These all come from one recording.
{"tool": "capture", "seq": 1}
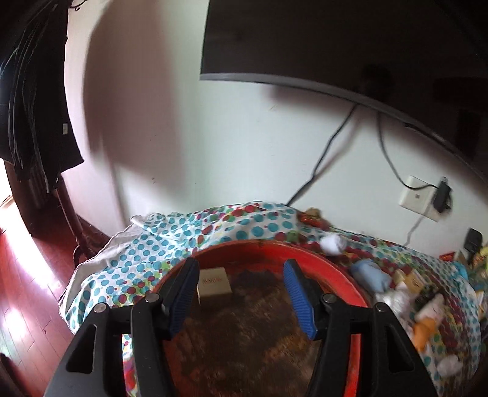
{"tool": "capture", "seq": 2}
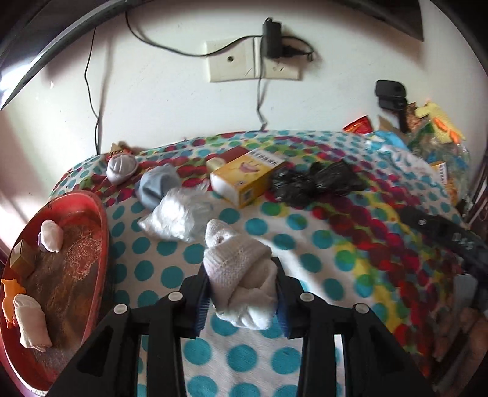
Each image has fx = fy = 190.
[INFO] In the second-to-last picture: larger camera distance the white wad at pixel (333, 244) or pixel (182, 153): Pixel (182, 153)
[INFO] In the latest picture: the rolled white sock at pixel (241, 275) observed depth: 9.3 cm
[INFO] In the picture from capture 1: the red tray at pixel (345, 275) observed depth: 26.9 cm
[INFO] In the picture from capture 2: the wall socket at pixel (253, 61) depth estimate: 25.8 cm
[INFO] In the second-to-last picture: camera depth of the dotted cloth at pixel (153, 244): 53.7 cm
